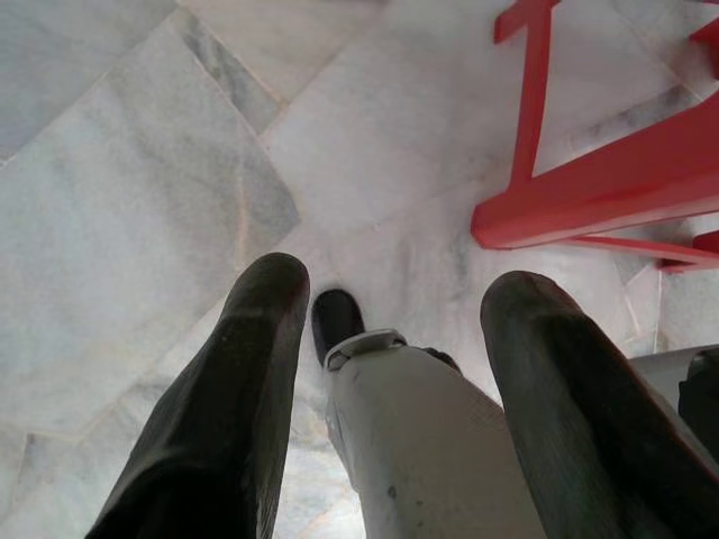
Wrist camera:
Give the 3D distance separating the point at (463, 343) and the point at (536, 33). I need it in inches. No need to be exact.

16 inches

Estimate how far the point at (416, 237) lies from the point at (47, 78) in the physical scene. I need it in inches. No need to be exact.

21 inches

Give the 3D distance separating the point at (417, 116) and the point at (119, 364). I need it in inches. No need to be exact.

21 inches

